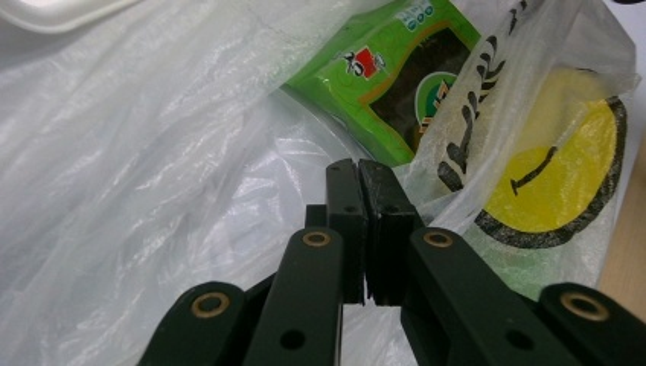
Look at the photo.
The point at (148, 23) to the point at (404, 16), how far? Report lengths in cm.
roughly 11.4 centimeters
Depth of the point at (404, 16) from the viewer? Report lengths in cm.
roughly 15.9 centimeters
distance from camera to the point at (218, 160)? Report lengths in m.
roughly 0.129 meters
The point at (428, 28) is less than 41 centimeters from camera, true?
yes
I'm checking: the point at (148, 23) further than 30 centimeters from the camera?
no
